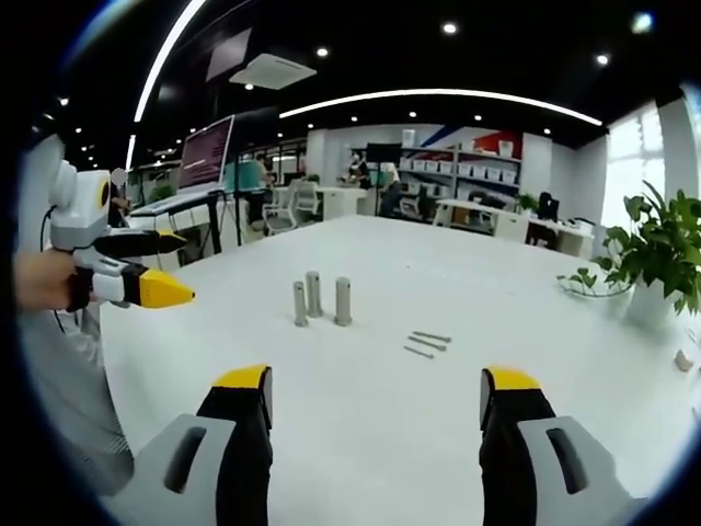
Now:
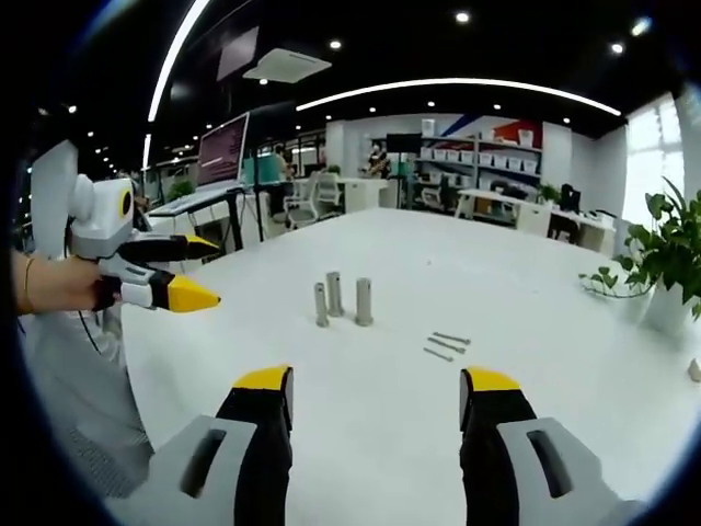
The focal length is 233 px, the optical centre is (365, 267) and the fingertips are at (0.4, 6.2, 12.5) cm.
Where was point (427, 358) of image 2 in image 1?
[407, 356]
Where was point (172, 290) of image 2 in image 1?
[144, 283]
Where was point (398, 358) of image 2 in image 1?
[378, 357]
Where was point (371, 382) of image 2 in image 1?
[352, 381]
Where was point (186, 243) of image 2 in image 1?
[158, 237]
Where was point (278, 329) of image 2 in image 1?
[256, 329]
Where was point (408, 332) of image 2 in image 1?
[387, 332]
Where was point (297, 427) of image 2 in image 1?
[277, 428]
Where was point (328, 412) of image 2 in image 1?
[308, 411]
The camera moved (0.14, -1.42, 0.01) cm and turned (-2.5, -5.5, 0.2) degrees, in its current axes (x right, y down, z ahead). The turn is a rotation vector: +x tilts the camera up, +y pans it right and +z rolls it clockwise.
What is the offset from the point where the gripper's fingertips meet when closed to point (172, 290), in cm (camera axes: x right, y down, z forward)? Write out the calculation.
Same point in image 1: (144, 283)
Lens distortion: too large to triangulate
Depth ≈ 13.5 cm
Right of the camera ≈ -15.2 cm
Down from the camera ≈ 1.8 cm
Offset = (right, down, depth) - fingertips = (-15.2, 1.8, 13.5) - (0.4, 6.2, 12.5) = (-15.6, -4.4, 1.0) cm
Between the fingers? no
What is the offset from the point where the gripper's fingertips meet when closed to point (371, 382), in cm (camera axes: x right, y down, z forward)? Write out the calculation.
Same point in image 1: (352, 381)
Lens distortion: too large to triangulate
Depth ≈ 22.5 cm
Right of the camera ≈ 0.7 cm
Down from the camera ≈ 12.2 cm
Offset = (right, down, depth) - fingertips = (0.7, 12.2, 22.5) - (0.4, 6.2, 12.5) = (0.3, 6.0, 10.0) cm
Between the fingers? no
